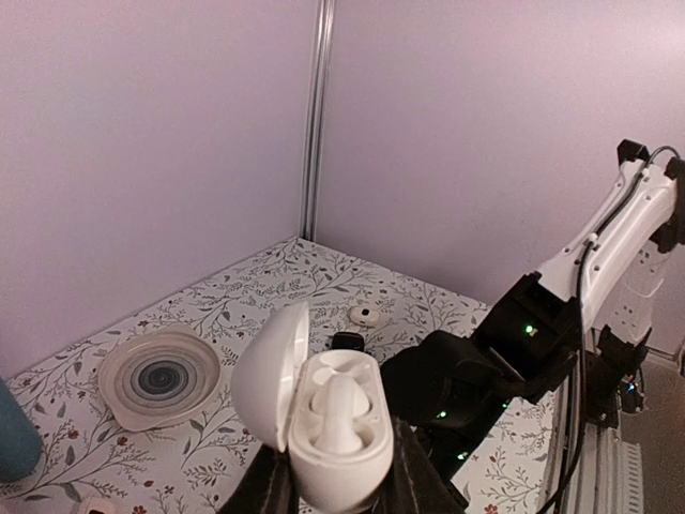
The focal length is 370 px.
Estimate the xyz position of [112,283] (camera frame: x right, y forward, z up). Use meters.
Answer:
(-0.389, 0.545, -0.054)

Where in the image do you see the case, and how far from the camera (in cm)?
(334, 423), 7.3 cm

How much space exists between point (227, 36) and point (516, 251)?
0.730 metres

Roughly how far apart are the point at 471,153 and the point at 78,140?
0.722 meters

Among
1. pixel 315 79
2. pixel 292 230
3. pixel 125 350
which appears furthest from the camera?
pixel 292 230

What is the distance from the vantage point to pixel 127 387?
0.432 m

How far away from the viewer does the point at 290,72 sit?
0.760 meters

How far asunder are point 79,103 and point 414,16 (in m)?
0.671

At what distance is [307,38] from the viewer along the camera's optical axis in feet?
2.509

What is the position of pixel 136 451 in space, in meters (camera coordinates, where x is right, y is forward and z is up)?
(-0.248, 0.354, -0.244)

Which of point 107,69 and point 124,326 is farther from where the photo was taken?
point 124,326

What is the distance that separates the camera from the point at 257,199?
814mm

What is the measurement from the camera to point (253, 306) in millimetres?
667

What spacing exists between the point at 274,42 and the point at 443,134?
0.415 meters

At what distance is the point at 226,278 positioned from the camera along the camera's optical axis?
2.457 feet

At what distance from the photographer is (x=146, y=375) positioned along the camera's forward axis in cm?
46.0

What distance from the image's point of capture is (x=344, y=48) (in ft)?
2.574

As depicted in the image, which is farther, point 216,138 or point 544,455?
point 216,138
